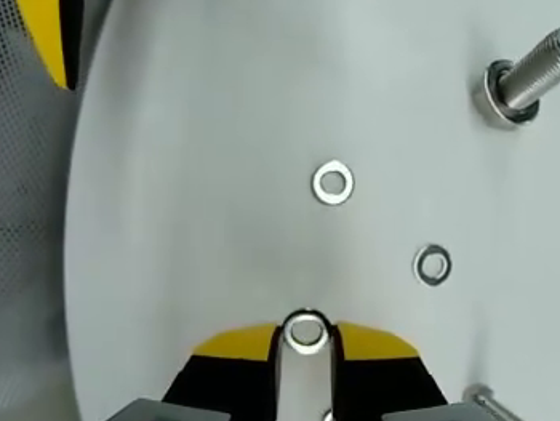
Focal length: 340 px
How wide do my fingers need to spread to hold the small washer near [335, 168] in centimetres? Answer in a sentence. The small washer near [335, 168] is roughly 1.9 cm across.
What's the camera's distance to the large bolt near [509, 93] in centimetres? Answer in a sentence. The image puts the large bolt near [509, 93] at a depth of 13.5 cm.
